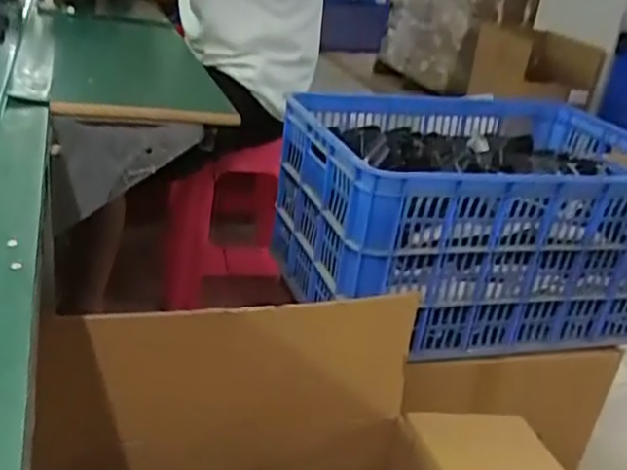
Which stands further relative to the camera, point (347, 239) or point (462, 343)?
point (462, 343)

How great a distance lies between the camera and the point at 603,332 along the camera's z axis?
3.618 ft

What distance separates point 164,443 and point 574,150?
0.862m

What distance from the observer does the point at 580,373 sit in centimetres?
106.0

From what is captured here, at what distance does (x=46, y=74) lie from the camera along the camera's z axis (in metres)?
0.955

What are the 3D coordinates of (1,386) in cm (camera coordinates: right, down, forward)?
(-16.8, 8.2, 36.0)

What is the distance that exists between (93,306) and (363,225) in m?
0.856

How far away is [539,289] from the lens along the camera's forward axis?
40.26 inches

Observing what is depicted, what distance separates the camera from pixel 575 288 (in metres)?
1.038

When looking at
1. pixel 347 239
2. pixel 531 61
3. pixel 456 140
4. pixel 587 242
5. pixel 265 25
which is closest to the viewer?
pixel 347 239

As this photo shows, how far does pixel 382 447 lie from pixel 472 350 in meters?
0.225

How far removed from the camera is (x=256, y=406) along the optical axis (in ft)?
2.747

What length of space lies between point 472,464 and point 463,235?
0.303m

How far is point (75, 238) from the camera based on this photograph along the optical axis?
137.9 centimetres

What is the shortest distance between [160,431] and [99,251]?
70.0 cm

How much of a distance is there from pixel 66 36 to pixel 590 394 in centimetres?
131.2

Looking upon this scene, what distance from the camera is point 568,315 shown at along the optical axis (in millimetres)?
1063

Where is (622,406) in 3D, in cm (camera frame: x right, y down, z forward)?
(69.9, 38.8, 158.1)

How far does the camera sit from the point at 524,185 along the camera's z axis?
3.017 feet

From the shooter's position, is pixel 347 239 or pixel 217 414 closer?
pixel 217 414

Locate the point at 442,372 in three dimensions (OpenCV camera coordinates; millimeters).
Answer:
(185, 198, 994)

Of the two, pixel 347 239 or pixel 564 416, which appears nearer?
pixel 347 239

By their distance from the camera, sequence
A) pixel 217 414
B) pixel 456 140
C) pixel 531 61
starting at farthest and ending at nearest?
pixel 531 61 > pixel 456 140 > pixel 217 414
